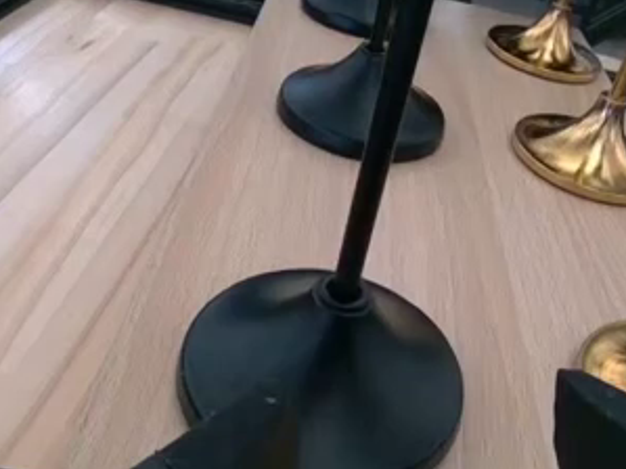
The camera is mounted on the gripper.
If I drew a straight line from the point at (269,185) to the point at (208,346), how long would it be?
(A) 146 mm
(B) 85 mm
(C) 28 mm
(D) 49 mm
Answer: (B) 85 mm
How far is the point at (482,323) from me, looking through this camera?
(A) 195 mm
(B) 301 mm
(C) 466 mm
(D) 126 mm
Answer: (A) 195 mm
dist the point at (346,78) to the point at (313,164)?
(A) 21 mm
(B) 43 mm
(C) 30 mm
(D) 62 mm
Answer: (B) 43 mm
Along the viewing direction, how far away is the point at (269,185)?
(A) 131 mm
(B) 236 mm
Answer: (B) 236 mm
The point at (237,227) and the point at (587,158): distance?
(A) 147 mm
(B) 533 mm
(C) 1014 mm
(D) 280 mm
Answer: (A) 147 mm
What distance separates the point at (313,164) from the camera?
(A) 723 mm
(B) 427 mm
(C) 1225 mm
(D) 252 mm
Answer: (D) 252 mm
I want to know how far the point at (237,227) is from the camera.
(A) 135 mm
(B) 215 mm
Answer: (B) 215 mm
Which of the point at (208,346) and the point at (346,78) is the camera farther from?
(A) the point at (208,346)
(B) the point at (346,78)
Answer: (B) the point at (346,78)
